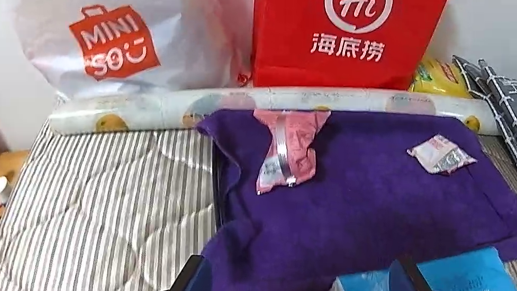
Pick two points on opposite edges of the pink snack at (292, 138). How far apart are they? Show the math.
True size ≈ 7.6 cm
Endpoints: (292, 111), (292, 186)
Apparent size = 186 − 111 = 75 px
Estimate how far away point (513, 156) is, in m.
0.432
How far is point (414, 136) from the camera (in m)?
0.411
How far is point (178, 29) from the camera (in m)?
0.300
